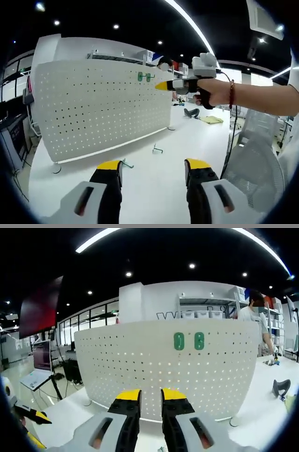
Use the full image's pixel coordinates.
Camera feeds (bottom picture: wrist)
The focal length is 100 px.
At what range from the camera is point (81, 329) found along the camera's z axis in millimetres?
4171

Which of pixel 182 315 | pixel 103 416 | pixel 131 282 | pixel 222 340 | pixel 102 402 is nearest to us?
pixel 103 416

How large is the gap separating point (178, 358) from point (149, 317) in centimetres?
258.6

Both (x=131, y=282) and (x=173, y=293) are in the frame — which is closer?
(x=173, y=293)

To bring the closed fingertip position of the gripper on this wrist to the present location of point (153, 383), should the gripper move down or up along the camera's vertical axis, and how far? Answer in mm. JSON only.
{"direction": "down", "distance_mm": 62}

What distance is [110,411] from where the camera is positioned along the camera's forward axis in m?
0.054

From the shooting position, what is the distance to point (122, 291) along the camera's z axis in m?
2.564

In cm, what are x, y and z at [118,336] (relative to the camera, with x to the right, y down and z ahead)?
(-10.0, -1.9, 28.6)

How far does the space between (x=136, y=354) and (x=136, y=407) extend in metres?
0.214

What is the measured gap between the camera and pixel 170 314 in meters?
2.548

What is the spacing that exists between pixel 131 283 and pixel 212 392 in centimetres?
340.4

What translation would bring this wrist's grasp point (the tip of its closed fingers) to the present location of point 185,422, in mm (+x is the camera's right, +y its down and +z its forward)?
(12, -3, -81)

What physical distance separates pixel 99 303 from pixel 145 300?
2.356m

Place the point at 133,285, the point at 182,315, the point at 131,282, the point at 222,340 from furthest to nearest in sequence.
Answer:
the point at 131,282 > the point at 133,285 > the point at 182,315 > the point at 222,340

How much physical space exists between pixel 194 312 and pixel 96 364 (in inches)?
85.96

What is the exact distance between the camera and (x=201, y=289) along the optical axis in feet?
7.397

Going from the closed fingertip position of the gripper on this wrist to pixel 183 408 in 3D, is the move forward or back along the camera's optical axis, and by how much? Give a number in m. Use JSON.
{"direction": "back", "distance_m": 0.063}

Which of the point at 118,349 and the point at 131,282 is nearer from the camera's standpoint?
the point at 118,349

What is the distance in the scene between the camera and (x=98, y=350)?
31.8 centimetres

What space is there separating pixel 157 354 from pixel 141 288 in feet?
9.167

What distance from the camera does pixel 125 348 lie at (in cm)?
28.4

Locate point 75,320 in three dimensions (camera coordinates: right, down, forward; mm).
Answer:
(-4202, -1295, 4198)

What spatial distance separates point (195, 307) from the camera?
2.328 metres

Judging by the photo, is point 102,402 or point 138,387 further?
point 102,402

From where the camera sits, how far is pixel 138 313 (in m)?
2.501

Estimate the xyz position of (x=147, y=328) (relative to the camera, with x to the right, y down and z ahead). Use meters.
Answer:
(-0.010, -0.039, 0.257)

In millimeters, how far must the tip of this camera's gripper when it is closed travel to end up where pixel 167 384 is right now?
154
